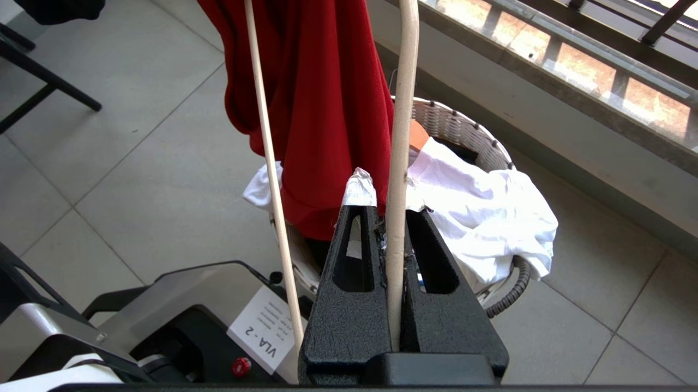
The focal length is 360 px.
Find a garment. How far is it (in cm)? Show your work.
Position in the image: (495, 221)
Endpoints: (422, 148), (547, 273)
Size in the image = √((547 - 422)² + (273 - 148)²) = 177 px
True size ≈ 22.9 cm
Distance from the camera = focal length · true size / size in the image = 360 · 22.9 / 177 = 46.6 cm
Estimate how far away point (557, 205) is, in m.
0.814
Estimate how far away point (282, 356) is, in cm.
53.4
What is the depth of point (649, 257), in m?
0.753
